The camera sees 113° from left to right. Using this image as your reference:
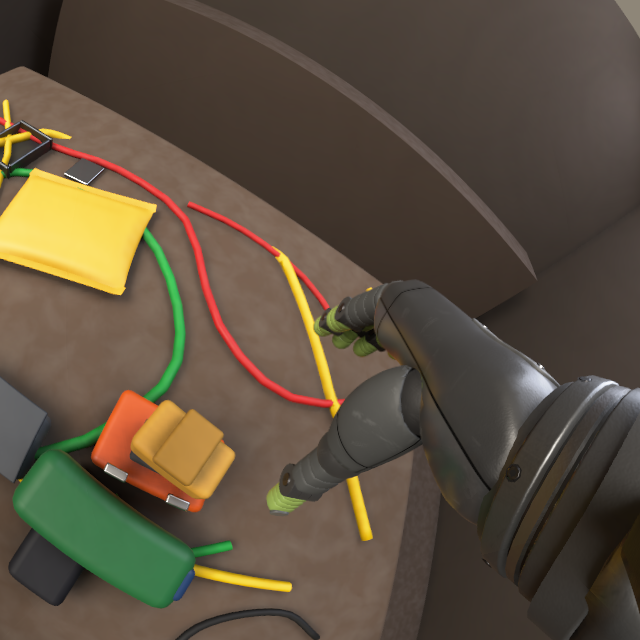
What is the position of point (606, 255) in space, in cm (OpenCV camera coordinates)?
(168.5, -37.9, 135.0)

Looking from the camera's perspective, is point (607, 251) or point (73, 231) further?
point (607, 251)

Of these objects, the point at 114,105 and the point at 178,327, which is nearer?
the point at 178,327

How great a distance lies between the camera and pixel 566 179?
1.308 metres

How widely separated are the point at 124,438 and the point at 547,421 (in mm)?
370

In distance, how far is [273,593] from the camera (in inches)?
12.88

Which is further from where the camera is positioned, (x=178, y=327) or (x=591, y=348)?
(x=591, y=348)

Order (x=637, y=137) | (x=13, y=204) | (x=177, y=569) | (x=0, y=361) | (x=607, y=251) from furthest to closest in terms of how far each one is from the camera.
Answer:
(x=607, y=251), (x=637, y=137), (x=13, y=204), (x=0, y=361), (x=177, y=569)

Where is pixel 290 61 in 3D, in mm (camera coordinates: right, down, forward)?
(-120, -1049, 1018)

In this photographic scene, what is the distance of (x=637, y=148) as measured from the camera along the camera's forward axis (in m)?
0.977

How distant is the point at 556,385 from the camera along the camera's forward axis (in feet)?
0.246

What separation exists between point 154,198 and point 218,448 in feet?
1.534

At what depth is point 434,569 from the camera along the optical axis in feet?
4.278

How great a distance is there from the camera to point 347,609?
14.17 inches

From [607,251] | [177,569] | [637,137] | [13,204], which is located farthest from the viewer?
[607,251]

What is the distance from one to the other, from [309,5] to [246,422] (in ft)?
5.630

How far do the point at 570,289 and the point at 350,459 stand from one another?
2064 mm

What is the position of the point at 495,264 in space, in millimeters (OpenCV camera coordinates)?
(927, -293, 1522)

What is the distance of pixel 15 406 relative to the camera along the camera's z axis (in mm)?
229

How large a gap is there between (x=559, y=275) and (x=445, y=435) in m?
2.181

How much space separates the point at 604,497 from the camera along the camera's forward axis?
0.106 ft

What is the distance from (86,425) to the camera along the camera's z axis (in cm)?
30.9

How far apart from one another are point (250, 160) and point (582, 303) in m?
1.943
